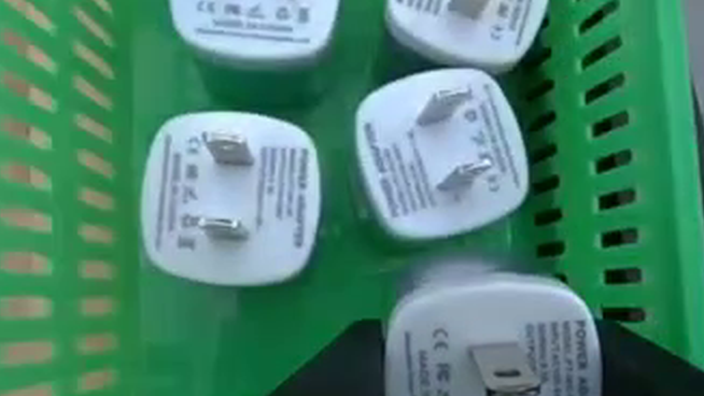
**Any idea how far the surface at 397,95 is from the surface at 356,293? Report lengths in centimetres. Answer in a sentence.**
From the surface at 397,95 to the surface at 356,293 it is 5.0 cm.

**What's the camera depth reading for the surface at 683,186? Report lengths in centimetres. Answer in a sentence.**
The camera is separated from the surface at 683,186 by 10.7 cm.

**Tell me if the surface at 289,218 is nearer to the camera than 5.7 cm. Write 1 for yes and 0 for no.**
0

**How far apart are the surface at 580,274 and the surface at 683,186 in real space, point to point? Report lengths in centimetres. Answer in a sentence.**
From the surface at 580,274 to the surface at 683,186 it is 3.1 cm.

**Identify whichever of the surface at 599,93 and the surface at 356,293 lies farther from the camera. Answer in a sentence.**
In terms of distance to the camera, between the surface at 599,93 and the surface at 356,293 the larger belongs to the surface at 356,293.

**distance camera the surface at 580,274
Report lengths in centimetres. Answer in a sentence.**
In this image, the depth of the surface at 580,274 is roughly 13.2 cm.

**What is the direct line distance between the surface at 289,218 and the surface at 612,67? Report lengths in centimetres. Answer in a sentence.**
The distance of the surface at 289,218 from the surface at 612,67 is about 6.3 cm.

